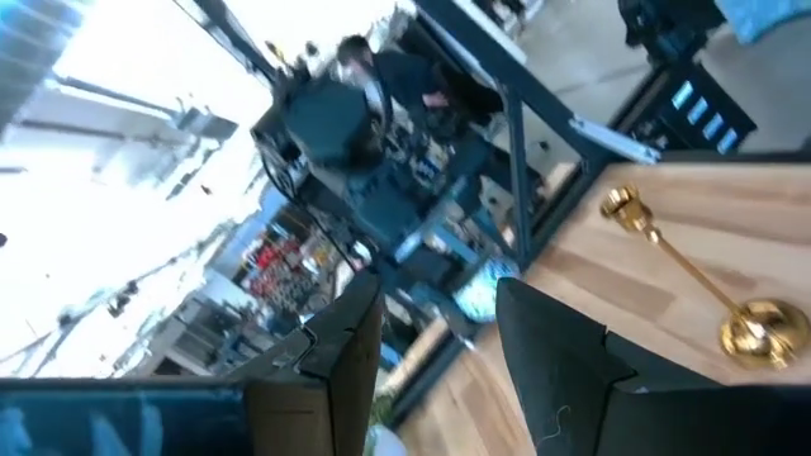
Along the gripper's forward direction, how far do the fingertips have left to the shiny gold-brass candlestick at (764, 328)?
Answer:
20.2 centimetres
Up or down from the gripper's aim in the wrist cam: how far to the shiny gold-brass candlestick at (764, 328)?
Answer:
down: 14.1 centimetres
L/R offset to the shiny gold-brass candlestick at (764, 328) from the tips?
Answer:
right: 29.4 centimetres
